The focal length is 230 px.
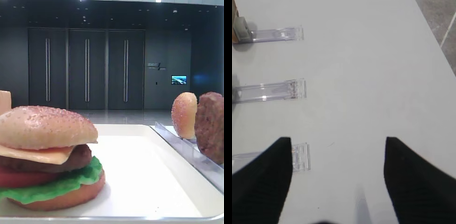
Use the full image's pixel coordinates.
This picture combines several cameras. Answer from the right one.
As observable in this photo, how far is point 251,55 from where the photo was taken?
43.8 centimetres

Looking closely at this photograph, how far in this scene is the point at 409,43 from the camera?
0.46m

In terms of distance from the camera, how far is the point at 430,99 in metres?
0.39

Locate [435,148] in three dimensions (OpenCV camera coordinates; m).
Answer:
(0.133, 0.052, 0.339)

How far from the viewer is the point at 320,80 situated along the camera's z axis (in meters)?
0.41

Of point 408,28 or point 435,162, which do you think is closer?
point 435,162

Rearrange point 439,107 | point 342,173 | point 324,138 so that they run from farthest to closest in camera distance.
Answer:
1. point 439,107
2. point 324,138
3. point 342,173

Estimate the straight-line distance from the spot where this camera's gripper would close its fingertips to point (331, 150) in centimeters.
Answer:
21.5

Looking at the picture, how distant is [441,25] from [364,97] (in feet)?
5.41

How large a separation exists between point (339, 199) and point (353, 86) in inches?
7.41

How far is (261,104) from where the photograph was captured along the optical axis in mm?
377

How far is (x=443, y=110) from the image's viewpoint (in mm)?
373

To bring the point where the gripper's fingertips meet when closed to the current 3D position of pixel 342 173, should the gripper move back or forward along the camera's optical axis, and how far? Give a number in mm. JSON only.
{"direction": "forward", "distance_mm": 194}

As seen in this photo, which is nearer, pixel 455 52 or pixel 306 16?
pixel 306 16

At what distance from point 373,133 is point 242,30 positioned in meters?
0.32

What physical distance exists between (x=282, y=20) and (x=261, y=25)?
0.154 ft

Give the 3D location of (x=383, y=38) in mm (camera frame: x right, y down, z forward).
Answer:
(79, -150, 464)

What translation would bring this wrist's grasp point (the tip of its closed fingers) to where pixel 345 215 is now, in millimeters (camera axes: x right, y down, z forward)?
(5, 107, 166)

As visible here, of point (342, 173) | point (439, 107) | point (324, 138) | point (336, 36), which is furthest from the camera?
point (336, 36)

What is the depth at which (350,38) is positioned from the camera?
1.525ft

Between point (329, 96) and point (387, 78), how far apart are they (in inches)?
4.29

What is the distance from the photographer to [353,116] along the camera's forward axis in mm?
366

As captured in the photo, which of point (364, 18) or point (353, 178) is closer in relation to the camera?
point (353, 178)

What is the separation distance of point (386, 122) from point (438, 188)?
0.29m

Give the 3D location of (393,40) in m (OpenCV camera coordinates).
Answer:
(0.100, -0.144, 0.460)

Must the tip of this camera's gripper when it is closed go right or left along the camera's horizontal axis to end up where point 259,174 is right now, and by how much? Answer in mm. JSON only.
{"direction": "left", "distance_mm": 26}

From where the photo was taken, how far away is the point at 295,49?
0.45 m
